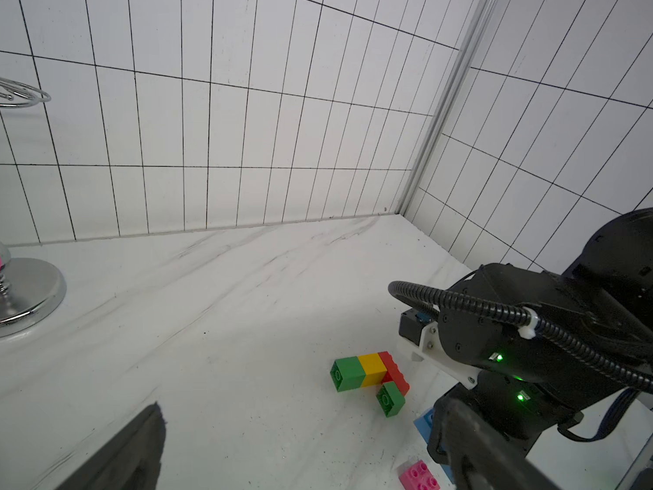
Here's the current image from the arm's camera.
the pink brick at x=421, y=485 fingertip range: 39 millimeters
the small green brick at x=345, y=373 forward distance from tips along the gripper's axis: 241 millimeters
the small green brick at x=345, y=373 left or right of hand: right
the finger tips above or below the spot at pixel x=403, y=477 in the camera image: above
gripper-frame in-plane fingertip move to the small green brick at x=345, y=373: right by 78 millimeters, down by 254 millimeters
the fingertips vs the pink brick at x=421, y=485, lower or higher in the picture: higher
